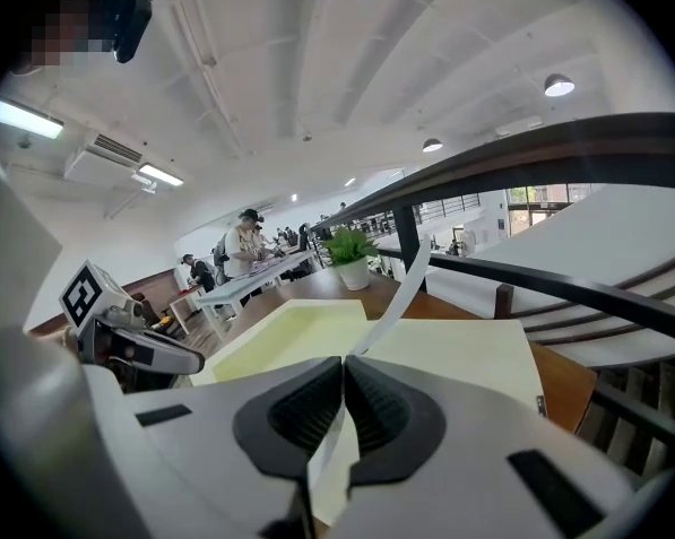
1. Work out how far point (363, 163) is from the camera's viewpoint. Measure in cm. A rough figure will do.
~396 cm
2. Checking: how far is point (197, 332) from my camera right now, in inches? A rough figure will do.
~107 in
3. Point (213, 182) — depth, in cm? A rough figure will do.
~340 cm
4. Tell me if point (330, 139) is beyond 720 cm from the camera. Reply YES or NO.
NO
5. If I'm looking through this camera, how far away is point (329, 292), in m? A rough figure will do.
~0.62 m
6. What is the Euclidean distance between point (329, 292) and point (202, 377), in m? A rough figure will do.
~0.45 m
